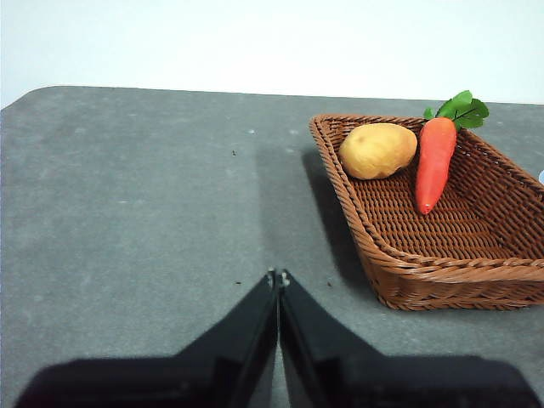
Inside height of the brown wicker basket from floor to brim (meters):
0.055
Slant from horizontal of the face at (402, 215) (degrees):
1
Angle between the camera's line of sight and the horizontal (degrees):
32
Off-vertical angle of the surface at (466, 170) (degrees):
19
